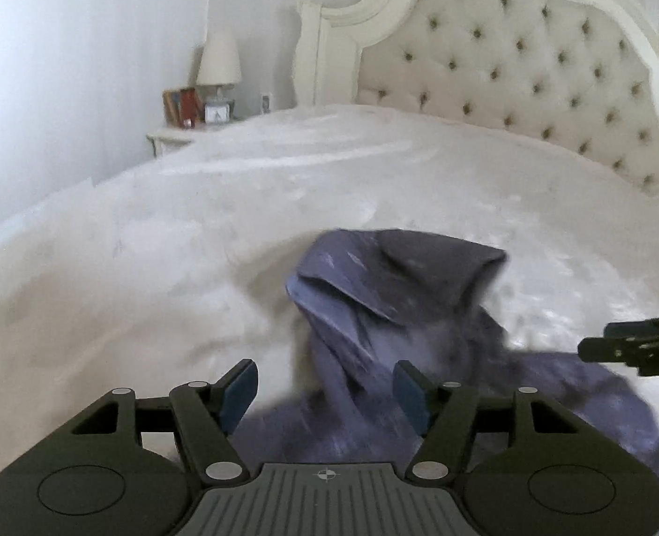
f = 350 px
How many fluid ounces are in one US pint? 16 fluid ounces
Is the separation between point column 310, row 310 and the camera under 50 cm? Reply YES or NO. YES
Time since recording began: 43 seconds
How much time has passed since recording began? 43 seconds
Is the lamp near column 219, row 59 more distant from the camera than 80 cm? Reply YES or NO. YES
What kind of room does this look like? It looks like a bedroom.
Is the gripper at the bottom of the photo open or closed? The gripper is open, with a gap between its two fingers.
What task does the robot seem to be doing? It seems to be handling a piece of clothing or fabric, perhaps to pick it up or fold it.
Camera distance of the purple hooded garment near column 391, row 303? In centimetres, please. about 32.0 cm
